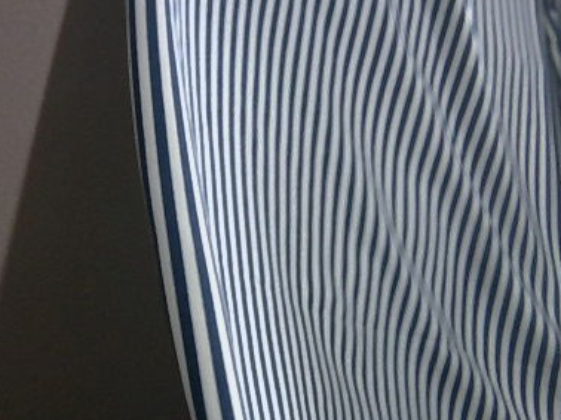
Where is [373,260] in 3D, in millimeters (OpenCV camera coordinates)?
(34, 19, 258)

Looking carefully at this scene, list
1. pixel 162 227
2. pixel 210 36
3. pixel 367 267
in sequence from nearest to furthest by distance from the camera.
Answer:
1. pixel 162 227
2. pixel 210 36
3. pixel 367 267

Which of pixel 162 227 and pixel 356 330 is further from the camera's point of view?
pixel 356 330

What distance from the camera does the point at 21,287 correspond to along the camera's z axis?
7.74 inches

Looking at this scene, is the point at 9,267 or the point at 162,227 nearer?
the point at 162,227

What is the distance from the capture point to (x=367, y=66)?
27.0cm

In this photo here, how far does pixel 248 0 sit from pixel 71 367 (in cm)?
13.8

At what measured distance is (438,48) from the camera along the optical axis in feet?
0.98

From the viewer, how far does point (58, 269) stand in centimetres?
20.4

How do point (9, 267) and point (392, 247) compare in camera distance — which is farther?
point (392, 247)

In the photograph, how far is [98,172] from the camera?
0.716 feet

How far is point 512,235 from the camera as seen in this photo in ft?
1.00

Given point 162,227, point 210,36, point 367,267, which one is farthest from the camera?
point 367,267

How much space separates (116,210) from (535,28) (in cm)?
23.4

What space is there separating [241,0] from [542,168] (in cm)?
16.5

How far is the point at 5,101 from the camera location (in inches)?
8.02

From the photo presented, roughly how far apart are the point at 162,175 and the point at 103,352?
0.07 m

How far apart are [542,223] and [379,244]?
9.9 centimetres

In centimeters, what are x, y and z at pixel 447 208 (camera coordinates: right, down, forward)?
(6.7, 0.0, 28.6)

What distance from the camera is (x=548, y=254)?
0.32 meters

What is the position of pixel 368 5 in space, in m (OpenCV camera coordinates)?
(0.033, -0.078, 0.274)

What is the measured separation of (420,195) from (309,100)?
6.1 cm

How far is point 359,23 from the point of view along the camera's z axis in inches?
10.66
